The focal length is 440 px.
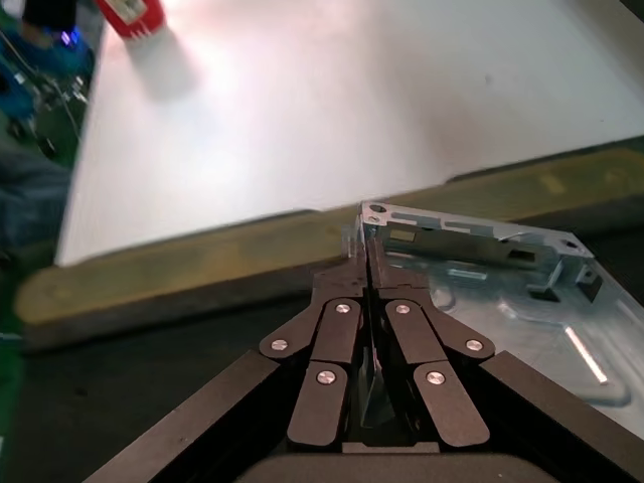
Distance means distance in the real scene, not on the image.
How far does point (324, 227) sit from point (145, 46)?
0.394m

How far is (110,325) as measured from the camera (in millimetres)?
293

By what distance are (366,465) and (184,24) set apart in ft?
1.999

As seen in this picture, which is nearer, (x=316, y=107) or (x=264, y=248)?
(x=264, y=248)

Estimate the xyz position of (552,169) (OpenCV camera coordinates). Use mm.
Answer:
(165, -51, 307)

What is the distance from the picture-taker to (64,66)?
5.652 ft

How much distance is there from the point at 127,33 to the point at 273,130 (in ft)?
0.859

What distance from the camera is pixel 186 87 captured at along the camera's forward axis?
48.9 centimetres

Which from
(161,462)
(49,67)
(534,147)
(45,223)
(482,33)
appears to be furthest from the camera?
(49,67)

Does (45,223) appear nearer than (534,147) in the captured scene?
No

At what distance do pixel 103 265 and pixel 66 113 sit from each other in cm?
181.1

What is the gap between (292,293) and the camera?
280 mm

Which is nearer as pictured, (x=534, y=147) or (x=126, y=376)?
(x=126, y=376)

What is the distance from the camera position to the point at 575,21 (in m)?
0.439

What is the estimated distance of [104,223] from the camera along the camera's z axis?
1.295ft

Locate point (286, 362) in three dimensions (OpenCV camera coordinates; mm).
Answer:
(-8, 27, 96)

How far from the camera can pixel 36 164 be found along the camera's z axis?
4.245ft

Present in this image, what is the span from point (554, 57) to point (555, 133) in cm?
10.5

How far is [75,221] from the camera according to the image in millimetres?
402

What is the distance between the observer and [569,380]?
0.156 meters

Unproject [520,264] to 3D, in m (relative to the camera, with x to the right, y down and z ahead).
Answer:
(0.088, 0.010, 0.190)

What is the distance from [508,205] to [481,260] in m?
0.121

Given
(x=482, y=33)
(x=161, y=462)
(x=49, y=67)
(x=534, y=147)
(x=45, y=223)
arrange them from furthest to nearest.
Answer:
(x=49, y=67) > (x=45, y=223) > (x=482, y=33) > (x=534, y=147) > (x=161, y=462)
